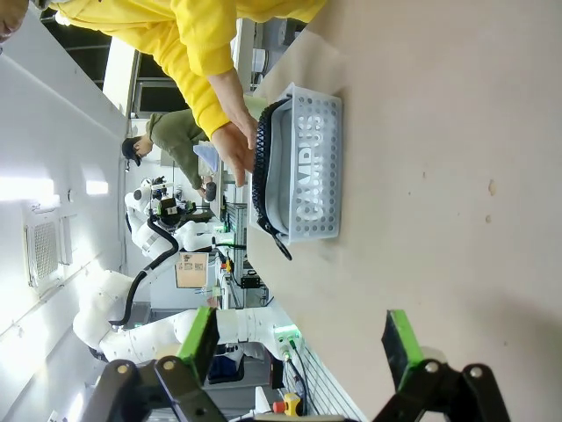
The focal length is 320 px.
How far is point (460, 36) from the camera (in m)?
0.20
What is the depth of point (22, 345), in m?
1.71
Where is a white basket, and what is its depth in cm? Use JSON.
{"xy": [313, 202], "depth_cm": 42.7}
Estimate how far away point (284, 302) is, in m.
0.68
